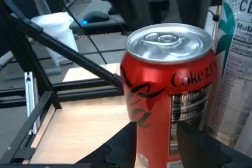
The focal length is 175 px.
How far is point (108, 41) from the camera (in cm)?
256.9
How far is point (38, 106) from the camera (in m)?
0.222
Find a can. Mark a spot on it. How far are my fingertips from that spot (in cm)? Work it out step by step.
Where the fingertips would meet: pixel (158, 127), depth ≈ 10.9 cm
Can: pixel (165, 102), depth ≈ 11.1 cm
Ahead = object depth − fingertip depth = 11.1 − 10.9 = 0.2 cm
Right of the fingertips ≈ 0.4 cm
Down from the fingertips ≈ -1.6 cm
Distance = √(ahead² + right² + down²) = √(0.2² + 0.4² + (-1.6)²) = 1.7 cm
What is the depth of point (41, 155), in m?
0.205
